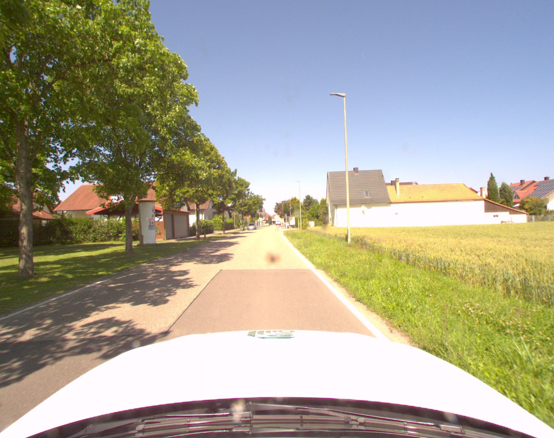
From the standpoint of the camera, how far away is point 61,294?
6.73 metres

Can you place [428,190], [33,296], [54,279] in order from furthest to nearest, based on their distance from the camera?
1. [428,190]
2. [54,279]
3. [33,296]

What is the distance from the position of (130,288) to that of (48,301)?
1.62 m

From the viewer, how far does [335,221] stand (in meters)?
48.1

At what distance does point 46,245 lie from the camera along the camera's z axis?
24.9m

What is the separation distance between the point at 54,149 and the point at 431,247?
13183 millimetres

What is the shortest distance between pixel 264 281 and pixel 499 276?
16.5ft

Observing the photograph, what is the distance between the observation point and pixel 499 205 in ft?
155

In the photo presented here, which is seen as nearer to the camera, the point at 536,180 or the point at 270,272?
the point at 270,272

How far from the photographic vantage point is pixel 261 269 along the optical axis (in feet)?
30.6

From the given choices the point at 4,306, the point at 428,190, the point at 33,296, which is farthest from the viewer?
the point at 428,190

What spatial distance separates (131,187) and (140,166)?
384 cm

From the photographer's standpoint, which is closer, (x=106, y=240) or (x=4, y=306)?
(x=4, y=306)

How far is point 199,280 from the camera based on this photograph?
25.2 feet

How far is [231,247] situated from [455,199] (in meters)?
43.5

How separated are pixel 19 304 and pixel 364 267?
823cm

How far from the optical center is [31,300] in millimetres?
6210

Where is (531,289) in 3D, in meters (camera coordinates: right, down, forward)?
(4.38, 1.20, 5.19)

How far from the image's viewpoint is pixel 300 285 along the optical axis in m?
6.97

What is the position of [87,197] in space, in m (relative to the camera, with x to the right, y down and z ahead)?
(-28.11, -3.16, 42.15)

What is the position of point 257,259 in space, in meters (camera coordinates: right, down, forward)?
(-0.79, 1.61, 11.66)

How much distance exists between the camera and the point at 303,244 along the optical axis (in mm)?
16658
